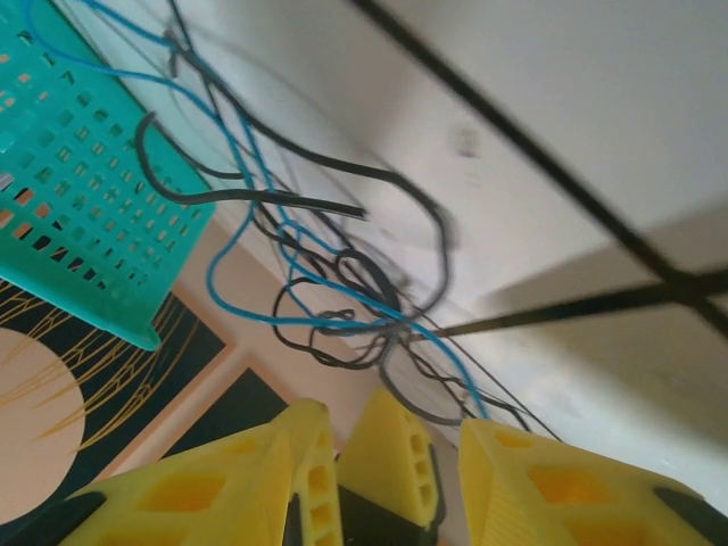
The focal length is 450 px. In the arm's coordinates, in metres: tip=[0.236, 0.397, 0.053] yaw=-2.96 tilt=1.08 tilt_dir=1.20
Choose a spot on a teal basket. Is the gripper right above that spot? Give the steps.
Teal basket: at (80, 171)
Spot straight below the gripper: (492, 310)
Gap right in the image ≈ -0.192 m
Gap up in the image ≈ -0.106 m, after correcting for the viewing angle (in raw pixels, the point is above the landing spot)
Image right, in the arm's axes = (cos(yaw), sin(yaw)) = (cos(-2.96), sin(-2.96)) = (-0.984, -0.181)
Image up, in the arm's axes = (-sin(yaw), cos(yaw)) = (0.181, -0.984)
Move = gap right × image right + gap up × image up = -0.192 × (-0.984, -0.181) + (-0.106) × (0.181, -0.984) = (0.170, 0.139) m
Target = tip + move = (0.236, 0.397) + (0.170, 0.139) = (0.406, 0.536) m
Length of the move = √(0.170² + 0.139²) = 0.220 m
Lined up (within 0.02 m)? 0.220 ≥ 0.02, so no
